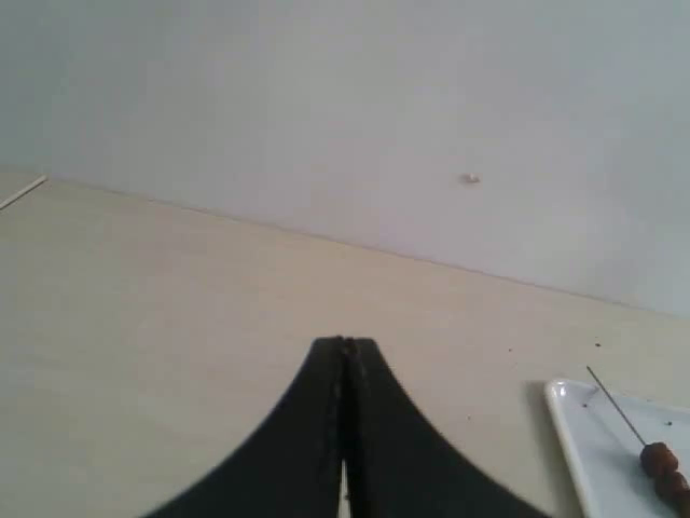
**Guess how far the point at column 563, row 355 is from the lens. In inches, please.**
The camera sees the point at column 563, row 355 at a depth of 23 in.

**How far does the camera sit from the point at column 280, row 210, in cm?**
Seen from the camera, the point at column 280, row 210 lies at a depth of 68 cm.

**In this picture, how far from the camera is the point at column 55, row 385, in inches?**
The depth of the point at column 55, row 385 is 16 in.

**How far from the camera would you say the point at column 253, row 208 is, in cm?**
The estimated depth of the point at column 253, row 208 from the camera is 68 cm.

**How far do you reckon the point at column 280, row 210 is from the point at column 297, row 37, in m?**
A string stretched from the point at column 280, row 210 to the point at column 297, row 37 would measure 0.21 m.

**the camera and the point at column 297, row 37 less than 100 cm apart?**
Yep

